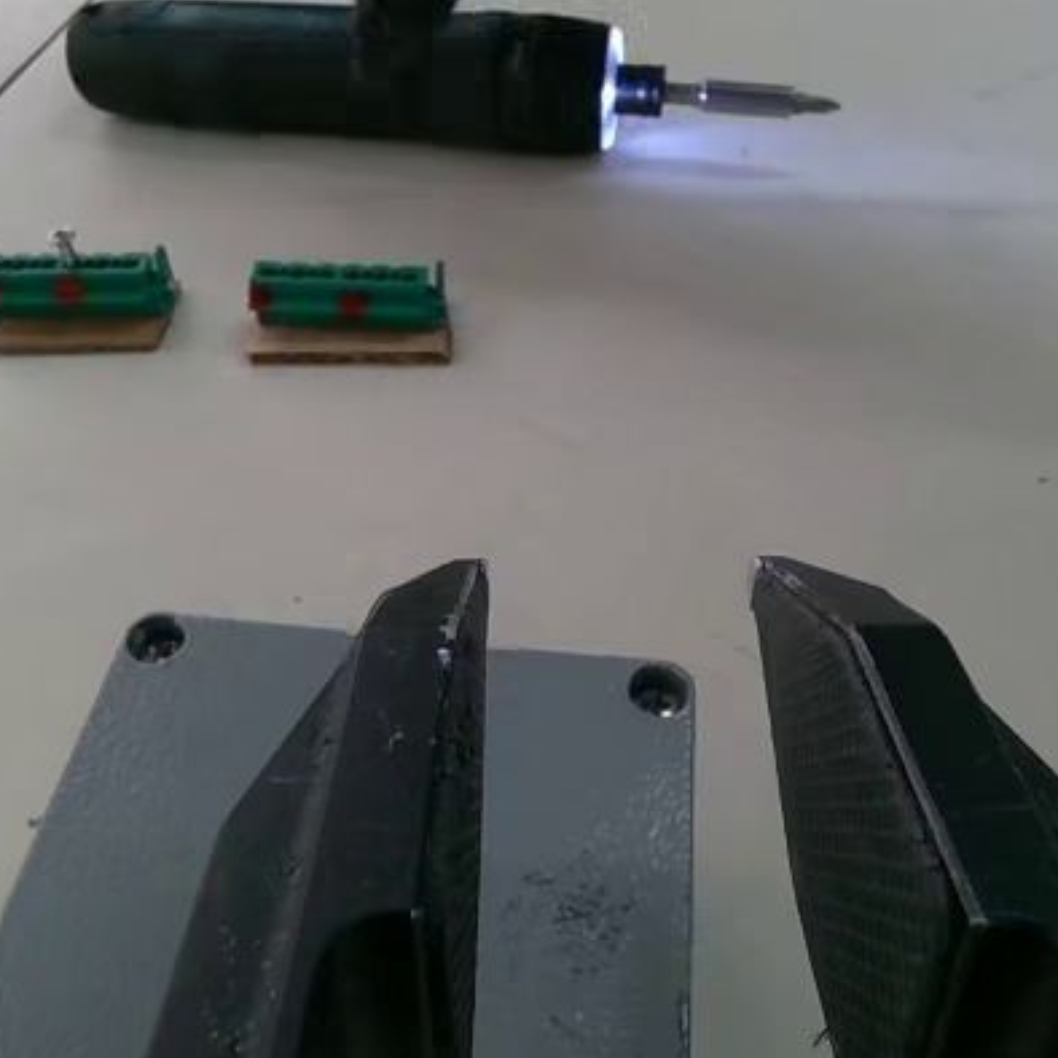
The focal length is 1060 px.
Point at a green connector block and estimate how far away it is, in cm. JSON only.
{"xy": [294, 294], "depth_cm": 26.5}
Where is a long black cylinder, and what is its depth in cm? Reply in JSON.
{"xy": [514, 81], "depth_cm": 31.0}
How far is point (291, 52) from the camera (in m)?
0.316
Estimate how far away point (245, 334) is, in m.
0.274
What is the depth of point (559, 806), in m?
0.130
